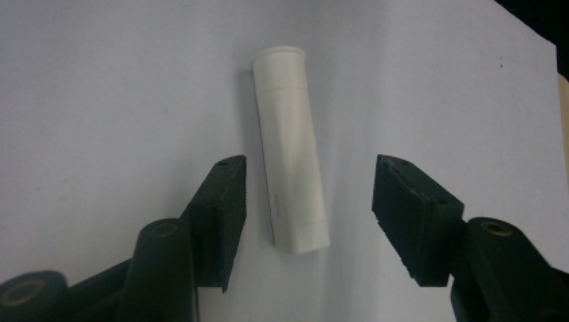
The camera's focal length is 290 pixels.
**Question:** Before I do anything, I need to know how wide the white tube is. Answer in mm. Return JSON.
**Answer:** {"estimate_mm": 24}

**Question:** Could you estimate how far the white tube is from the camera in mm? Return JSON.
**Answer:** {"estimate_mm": 123}

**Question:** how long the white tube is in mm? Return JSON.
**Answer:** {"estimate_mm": 87}

